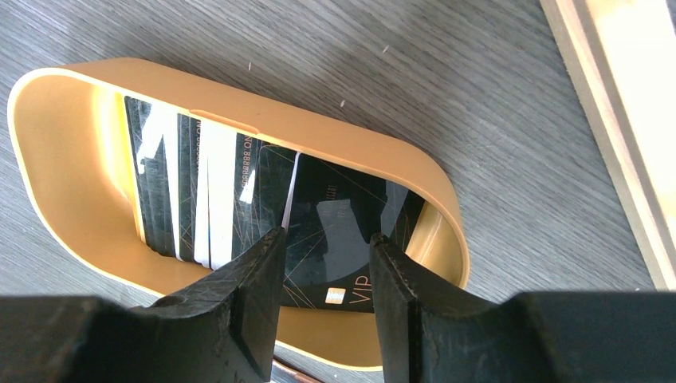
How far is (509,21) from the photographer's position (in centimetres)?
11.7

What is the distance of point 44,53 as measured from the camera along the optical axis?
169mm

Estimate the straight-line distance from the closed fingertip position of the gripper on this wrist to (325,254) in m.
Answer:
0.010

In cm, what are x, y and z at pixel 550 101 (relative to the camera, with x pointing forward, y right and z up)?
(12.5, 7.9, 3.4)

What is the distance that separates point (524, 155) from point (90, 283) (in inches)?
11.61

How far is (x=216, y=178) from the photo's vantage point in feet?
0.493

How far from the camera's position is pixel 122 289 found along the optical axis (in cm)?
24.8

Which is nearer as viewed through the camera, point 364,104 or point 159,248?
point 364,104

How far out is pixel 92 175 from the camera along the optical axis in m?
0.180

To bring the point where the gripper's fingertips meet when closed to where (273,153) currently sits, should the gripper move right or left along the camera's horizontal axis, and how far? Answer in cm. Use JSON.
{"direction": "left", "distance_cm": 2.0}

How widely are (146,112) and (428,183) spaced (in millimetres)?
118

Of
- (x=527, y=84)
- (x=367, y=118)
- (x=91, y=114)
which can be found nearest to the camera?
(x=527, y=84)

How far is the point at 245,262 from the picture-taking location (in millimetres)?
106

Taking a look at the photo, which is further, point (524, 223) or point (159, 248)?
point (159, 248)

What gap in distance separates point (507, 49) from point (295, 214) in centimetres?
10.0

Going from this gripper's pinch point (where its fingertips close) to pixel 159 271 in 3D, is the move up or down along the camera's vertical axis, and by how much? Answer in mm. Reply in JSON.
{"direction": "down", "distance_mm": 21}

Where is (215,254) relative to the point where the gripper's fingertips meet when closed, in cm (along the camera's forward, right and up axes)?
(2.4, -5.7, -1.1)

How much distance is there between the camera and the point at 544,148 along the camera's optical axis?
0.436 feet

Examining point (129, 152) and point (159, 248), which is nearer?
point (129, 152)

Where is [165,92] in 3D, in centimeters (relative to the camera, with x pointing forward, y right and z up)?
(12.2, -6.0, 3.7)

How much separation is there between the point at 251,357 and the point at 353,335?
0.094 metres

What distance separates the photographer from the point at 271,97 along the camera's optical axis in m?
0.151

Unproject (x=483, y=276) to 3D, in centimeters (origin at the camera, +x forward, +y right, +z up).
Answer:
(16.7, 7.3, -3.9)

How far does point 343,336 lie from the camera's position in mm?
167

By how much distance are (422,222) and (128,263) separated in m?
0.149

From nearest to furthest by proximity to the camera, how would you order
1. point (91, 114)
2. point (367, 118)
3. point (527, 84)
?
point (527, 84)
point (367, 118)
point (91, 114)

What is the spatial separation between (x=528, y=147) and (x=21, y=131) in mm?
204
